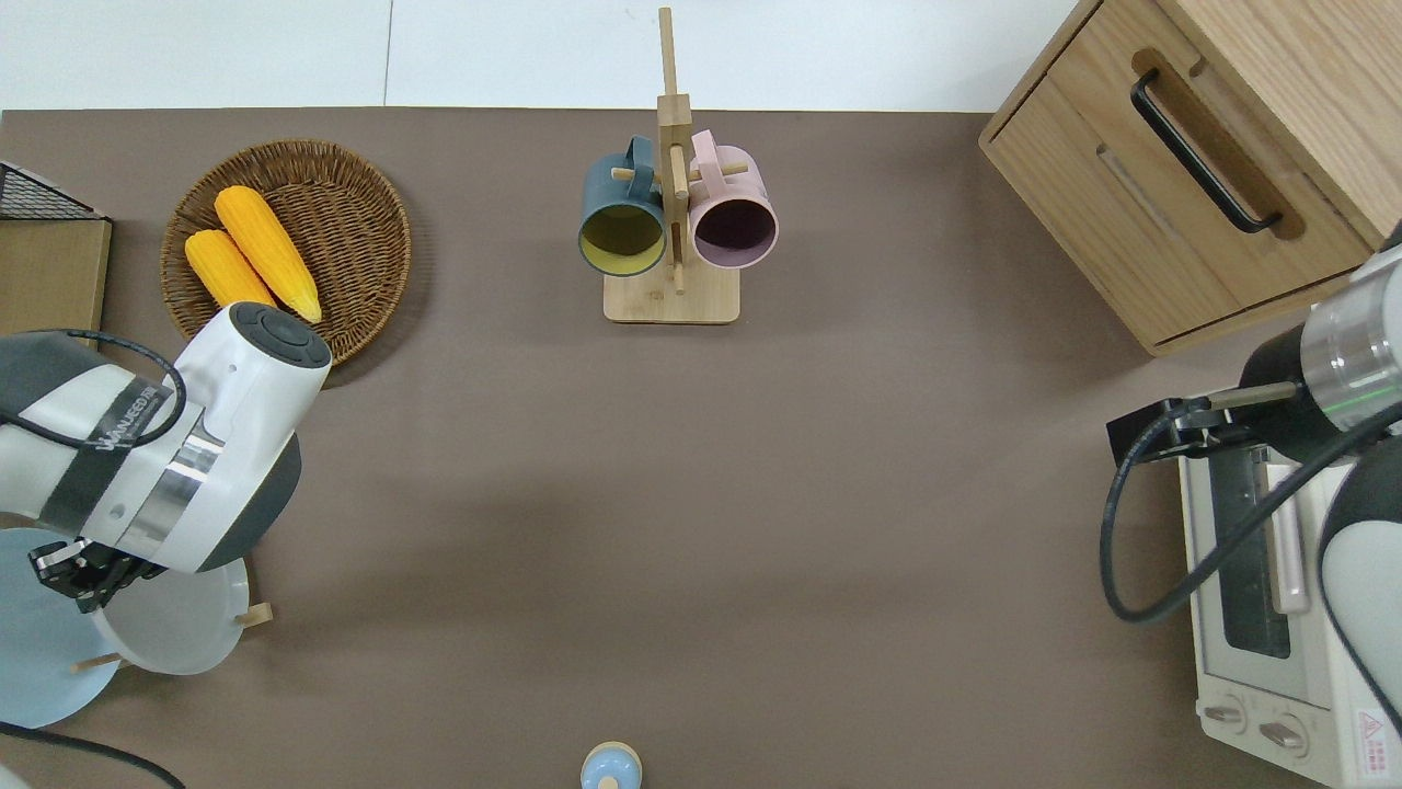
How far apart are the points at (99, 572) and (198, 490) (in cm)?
27.2
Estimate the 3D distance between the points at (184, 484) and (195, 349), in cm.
10.6
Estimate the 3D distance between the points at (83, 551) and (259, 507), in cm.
22.9
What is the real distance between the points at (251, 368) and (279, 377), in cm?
1.7
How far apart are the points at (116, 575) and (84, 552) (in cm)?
4.7
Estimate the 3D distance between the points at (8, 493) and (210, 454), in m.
0.093
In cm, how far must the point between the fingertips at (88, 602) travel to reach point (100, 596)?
3.3
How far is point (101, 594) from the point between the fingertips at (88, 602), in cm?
3.5
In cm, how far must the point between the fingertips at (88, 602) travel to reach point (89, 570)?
5.2
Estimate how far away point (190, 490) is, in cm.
43.9
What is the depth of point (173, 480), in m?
0.435
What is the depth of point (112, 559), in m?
0.597
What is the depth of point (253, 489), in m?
0.462
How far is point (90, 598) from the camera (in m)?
0.639
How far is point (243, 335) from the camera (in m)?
0.485
